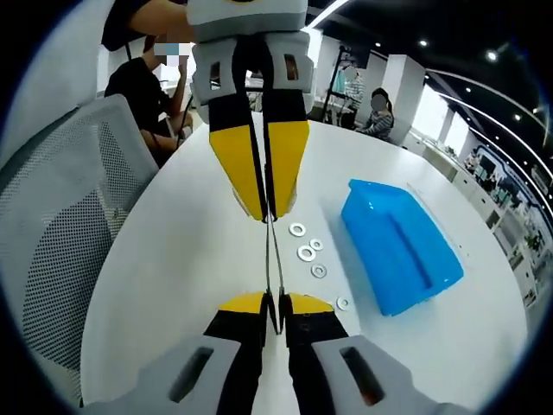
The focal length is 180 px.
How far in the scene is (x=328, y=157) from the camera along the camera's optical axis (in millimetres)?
402

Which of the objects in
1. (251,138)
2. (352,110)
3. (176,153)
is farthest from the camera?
(352,110)

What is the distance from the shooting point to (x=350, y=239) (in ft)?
0.694

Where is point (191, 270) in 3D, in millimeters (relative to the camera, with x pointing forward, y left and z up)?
(147, 78, -54)

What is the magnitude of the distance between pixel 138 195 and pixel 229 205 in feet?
0.536

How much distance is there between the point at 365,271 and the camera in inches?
7.01

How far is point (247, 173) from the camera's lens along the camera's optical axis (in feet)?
0.266

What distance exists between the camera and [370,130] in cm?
176.5

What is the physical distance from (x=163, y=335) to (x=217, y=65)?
0.193 metres

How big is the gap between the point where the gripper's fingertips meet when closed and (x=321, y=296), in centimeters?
4.7

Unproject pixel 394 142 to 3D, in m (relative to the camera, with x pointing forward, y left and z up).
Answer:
(1.848, -1.481, 0.872)

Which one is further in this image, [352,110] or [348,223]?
[352,110]

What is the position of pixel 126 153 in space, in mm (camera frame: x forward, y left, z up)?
(198, 231, 88)

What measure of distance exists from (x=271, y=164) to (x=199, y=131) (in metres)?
0.430

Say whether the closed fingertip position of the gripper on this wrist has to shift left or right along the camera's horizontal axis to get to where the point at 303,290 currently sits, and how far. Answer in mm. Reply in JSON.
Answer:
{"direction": "right", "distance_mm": 20}

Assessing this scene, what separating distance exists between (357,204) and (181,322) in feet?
0.709

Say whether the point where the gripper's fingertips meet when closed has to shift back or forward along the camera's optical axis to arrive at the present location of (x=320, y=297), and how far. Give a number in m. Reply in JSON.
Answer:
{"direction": "forward", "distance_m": 0.024}

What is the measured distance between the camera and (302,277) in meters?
0.164

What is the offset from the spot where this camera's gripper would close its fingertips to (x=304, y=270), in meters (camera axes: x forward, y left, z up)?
(0.045, -0.022, 0.004)

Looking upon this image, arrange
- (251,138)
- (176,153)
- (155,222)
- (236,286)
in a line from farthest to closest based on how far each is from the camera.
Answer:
(176,153)
(155,222)
(236,286)
(251,138)

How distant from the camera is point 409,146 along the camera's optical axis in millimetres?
2447

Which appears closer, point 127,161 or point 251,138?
point 251,138

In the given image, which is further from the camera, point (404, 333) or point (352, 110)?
point (352, 110)

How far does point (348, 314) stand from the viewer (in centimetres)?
13.8

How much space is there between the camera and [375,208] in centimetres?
25.0

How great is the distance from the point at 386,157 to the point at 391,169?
10.9cm

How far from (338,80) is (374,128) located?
2.243 ft
